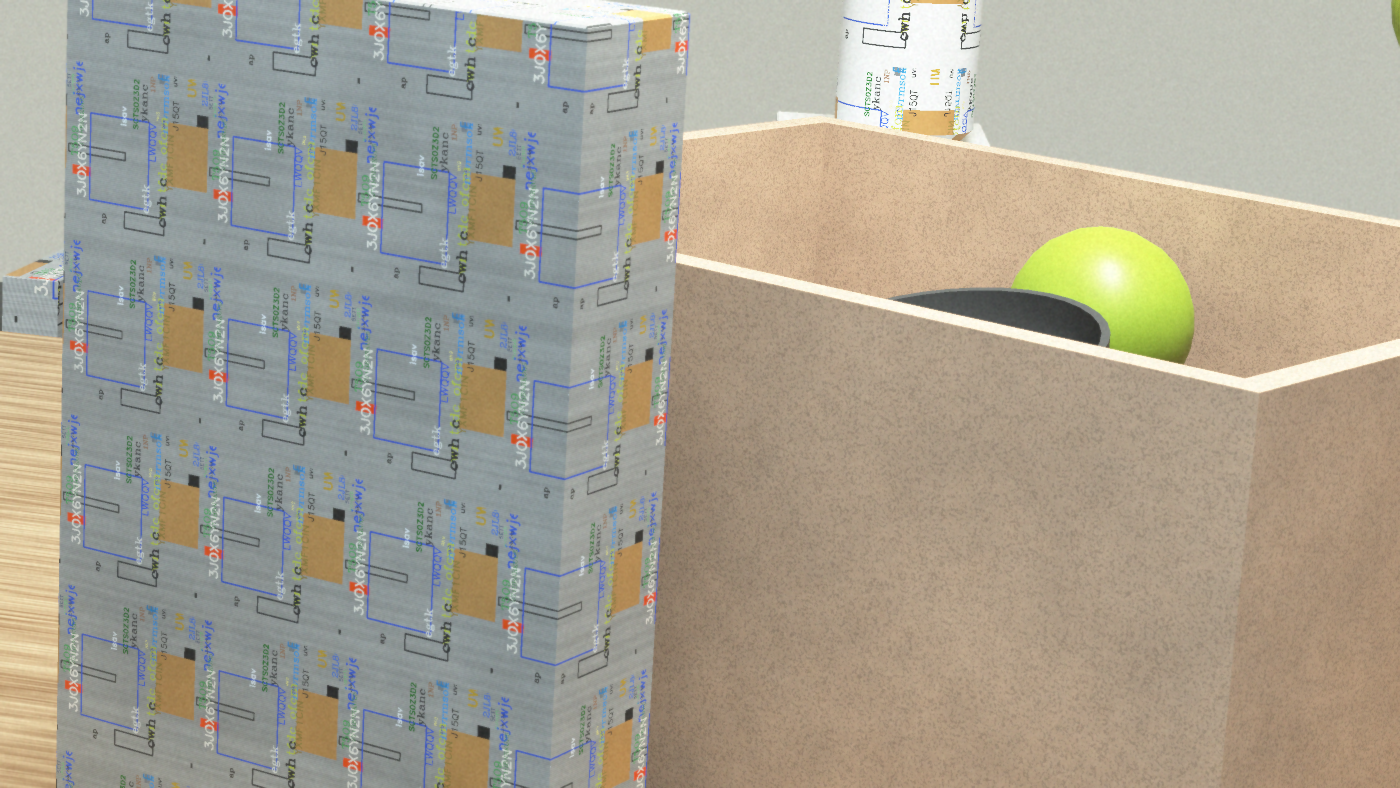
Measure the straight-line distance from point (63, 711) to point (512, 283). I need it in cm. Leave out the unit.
24.4
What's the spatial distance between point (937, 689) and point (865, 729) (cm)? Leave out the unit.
3.4
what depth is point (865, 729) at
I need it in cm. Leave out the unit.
107.1
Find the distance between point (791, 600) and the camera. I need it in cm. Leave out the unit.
108.4
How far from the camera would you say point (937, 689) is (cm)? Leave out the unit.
104.9
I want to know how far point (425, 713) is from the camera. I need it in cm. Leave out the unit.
103.6
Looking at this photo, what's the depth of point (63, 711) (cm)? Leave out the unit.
111.6
